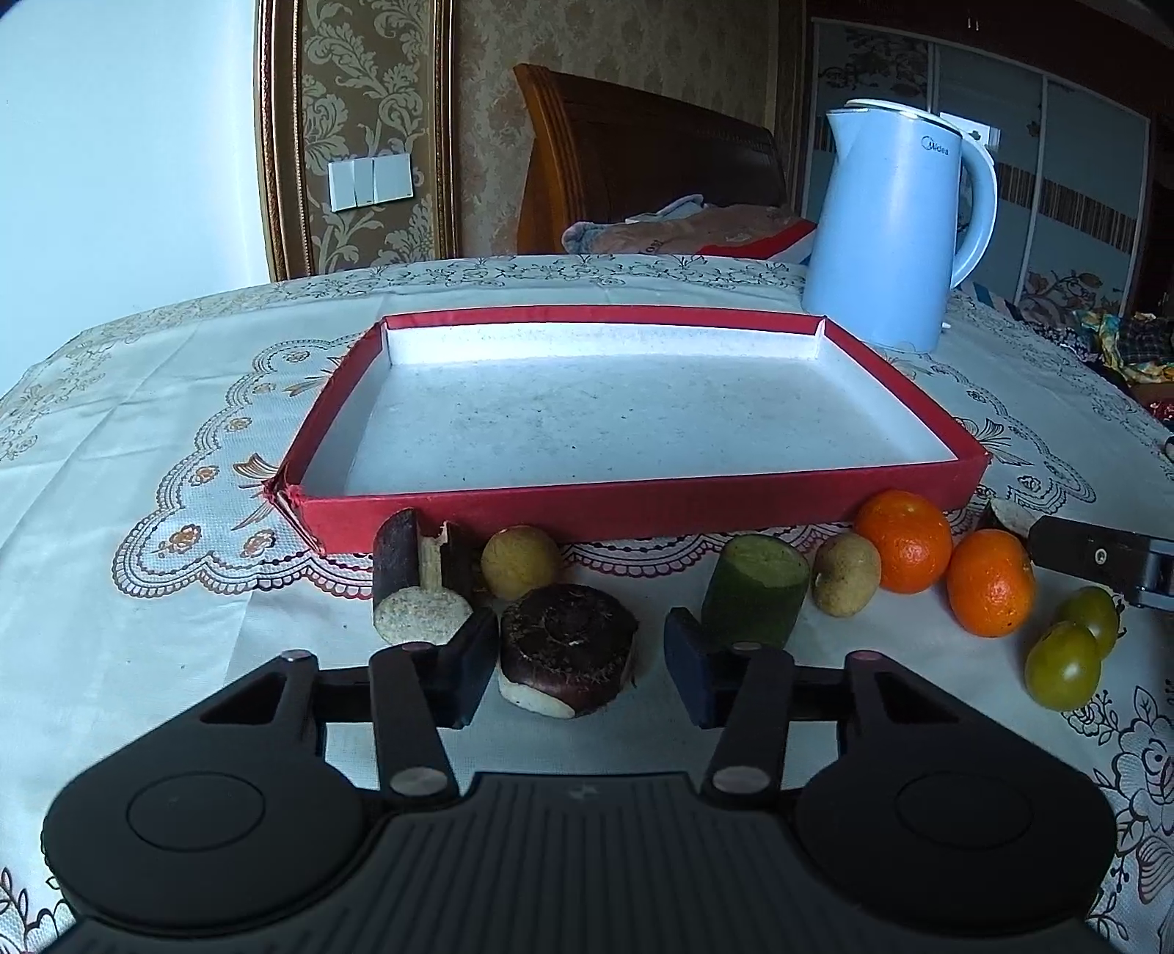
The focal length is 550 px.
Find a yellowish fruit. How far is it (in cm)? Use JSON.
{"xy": [519, 561], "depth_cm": 17.5}
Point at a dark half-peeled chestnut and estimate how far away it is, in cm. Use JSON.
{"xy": [569, 634], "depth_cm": 14.3}
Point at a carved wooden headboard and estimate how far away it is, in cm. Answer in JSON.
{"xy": [613, 153], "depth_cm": 123.3}
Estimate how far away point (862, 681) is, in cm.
8.2
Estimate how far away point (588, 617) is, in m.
0.147
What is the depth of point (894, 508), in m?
0.192
